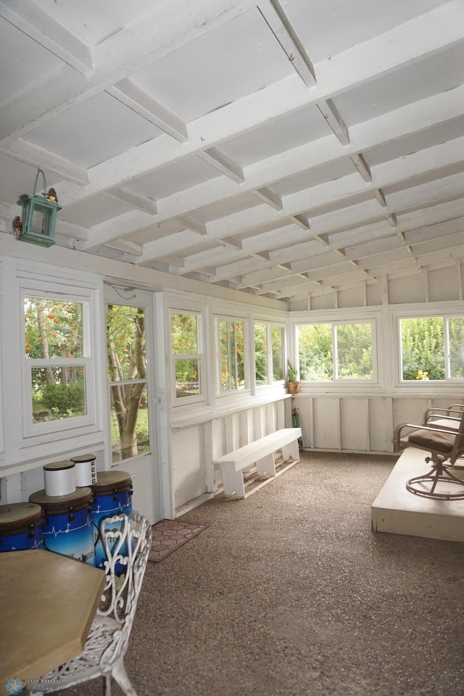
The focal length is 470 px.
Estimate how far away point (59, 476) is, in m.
2.965
